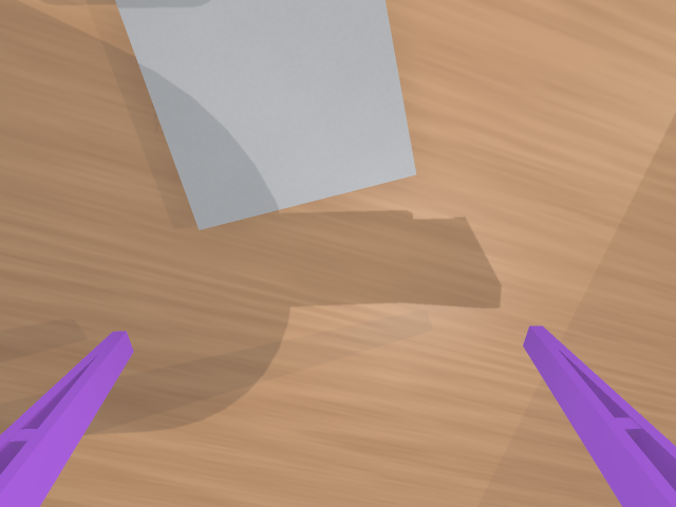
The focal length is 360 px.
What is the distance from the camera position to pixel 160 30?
8.1cm

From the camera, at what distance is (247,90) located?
8.6 centimetres

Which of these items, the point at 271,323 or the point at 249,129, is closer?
the point at 249,129

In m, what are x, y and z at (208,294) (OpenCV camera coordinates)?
(-0.037, 0.012, 0.104)

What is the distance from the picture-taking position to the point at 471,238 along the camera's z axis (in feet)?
0.343

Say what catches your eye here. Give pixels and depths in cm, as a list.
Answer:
- tile (271,99): 8.7 cm

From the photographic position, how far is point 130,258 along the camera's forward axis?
3.95 inches

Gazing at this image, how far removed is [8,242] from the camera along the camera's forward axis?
3.82 inches

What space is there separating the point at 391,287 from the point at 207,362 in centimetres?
6.0

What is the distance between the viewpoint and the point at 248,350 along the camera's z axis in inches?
4.34

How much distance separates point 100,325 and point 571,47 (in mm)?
148

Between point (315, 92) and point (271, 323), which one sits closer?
point (315, 92)

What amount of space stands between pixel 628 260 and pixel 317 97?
0.339 feet

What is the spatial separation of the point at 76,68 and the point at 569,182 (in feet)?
0.429

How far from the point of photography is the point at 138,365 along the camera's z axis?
109 millimetres

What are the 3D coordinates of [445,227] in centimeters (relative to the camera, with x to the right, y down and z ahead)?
(3.1, -0.7, 10.3)

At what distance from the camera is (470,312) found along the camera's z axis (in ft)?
0.365
